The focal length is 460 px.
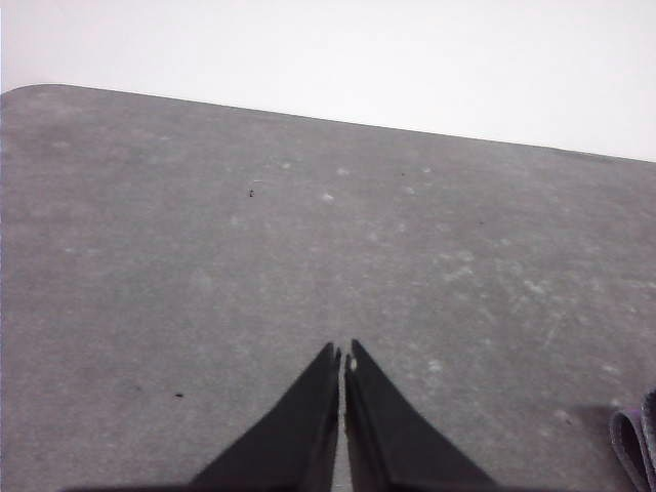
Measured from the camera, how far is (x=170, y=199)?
1.404 feet

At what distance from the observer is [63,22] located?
0.62m

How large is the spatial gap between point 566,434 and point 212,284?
243 millimetres

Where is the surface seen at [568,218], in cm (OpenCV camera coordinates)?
(25.3, -2.9, 52.0)

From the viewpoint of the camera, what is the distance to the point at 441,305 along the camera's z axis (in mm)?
351

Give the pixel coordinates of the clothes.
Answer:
(638, 442)

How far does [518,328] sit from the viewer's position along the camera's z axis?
0.34m

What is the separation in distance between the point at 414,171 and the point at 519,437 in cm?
37.6

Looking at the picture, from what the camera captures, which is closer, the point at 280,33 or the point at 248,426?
the point at 248,426

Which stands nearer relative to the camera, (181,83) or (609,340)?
(609,340)

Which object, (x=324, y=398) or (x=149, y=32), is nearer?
(x=324, y=398)

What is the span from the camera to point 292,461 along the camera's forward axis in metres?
0.07

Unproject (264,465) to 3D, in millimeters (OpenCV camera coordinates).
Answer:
(-12, 34, 72)

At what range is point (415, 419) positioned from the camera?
0.09m

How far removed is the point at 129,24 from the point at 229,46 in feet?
0.43

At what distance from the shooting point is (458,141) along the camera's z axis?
70.3cm

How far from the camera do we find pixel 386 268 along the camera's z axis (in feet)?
1.26

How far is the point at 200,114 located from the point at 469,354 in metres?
0.50
